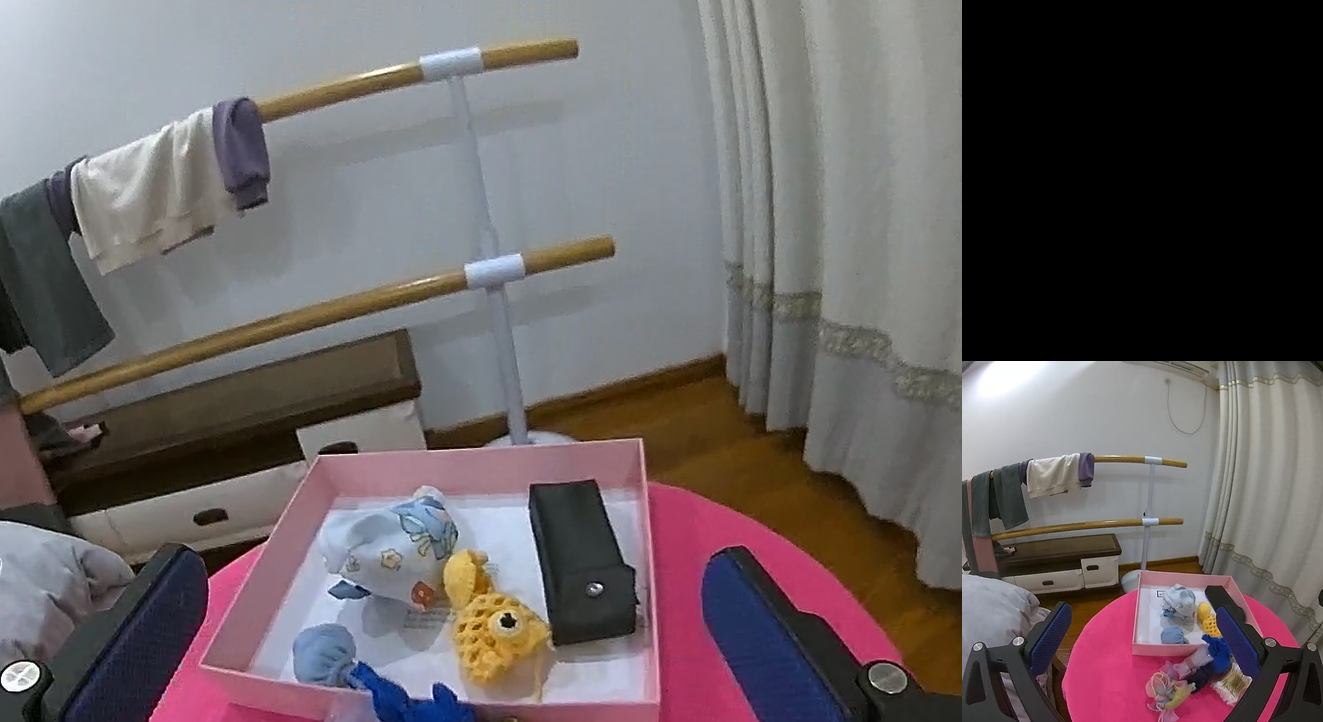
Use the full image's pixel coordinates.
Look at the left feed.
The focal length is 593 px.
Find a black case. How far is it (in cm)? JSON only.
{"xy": [582, 561], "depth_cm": 39.5}
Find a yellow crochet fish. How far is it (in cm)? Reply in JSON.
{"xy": [497, 623], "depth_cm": 34.6}
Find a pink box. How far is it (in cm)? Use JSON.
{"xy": [601, 718], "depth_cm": 28.2}
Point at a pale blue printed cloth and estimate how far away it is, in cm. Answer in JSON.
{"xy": [396, 547], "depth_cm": 39.8}
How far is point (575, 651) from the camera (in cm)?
36.2
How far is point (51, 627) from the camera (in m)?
0.53
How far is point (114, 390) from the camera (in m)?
1.62
